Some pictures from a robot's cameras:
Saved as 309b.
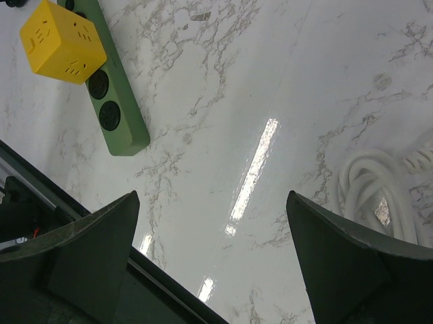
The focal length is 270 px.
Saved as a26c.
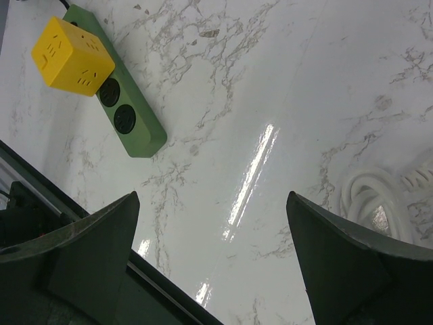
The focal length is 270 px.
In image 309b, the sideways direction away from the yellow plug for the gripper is right.
